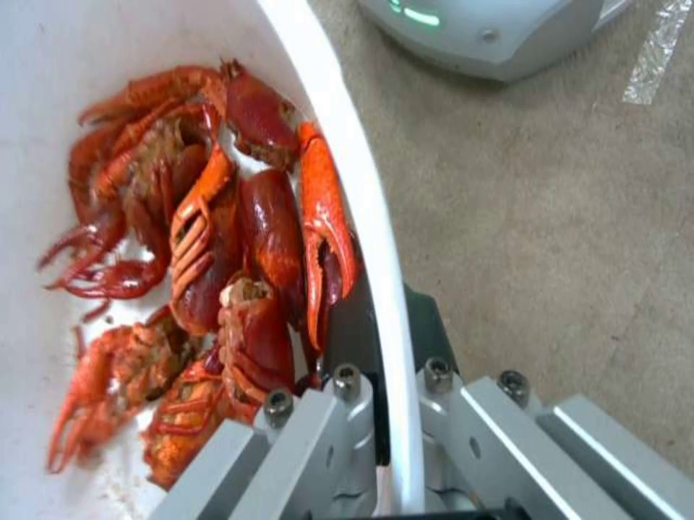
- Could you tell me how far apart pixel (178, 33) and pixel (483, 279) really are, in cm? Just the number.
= 65
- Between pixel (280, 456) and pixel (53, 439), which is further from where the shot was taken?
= pixel (53, 439)
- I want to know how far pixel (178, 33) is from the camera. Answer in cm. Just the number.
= 16
